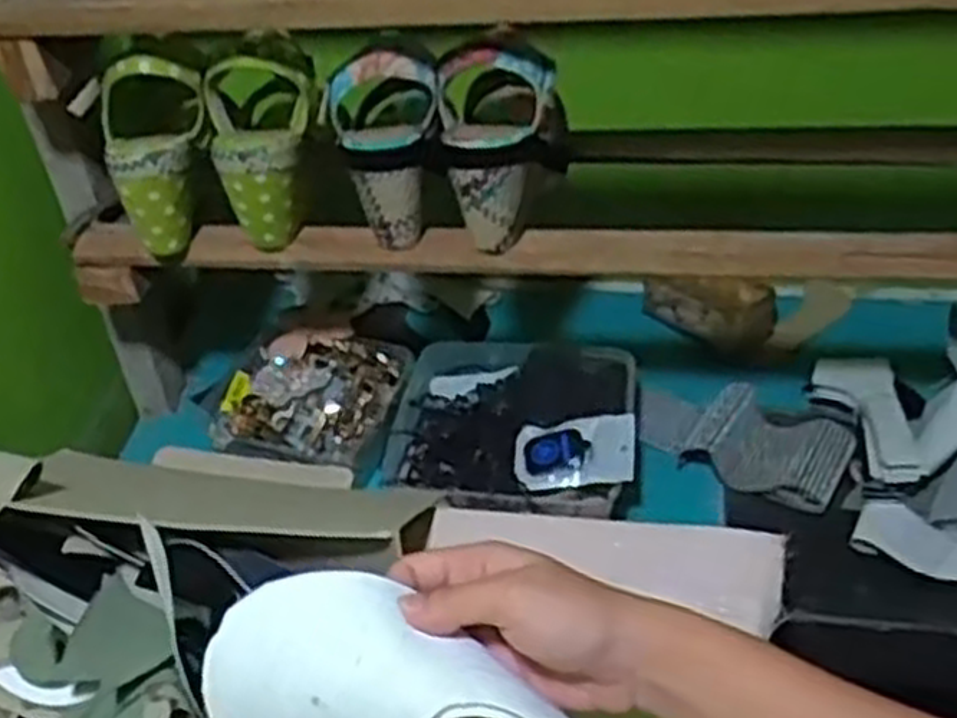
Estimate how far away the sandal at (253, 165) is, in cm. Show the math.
Opposite edges: (259, 57), (259, 250)
Actual span ≈ 14.3 cm
Apparent span = 250 − 57 = 193 px
Focal length ≈ 1080 px
Distance = focal length × actual span / apparent span = 1080 × 14.3 / 193 = 80.0 cm
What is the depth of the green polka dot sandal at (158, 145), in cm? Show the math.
Opposite edges: (157, 57), (157, 261)
Actual span ≈ 15.2 cm
Apparent span = 261 − 57 = 204 px
Distance = focal length × actual span / apparent span = 1080 × 15.2 / 204 = 80.5 cm
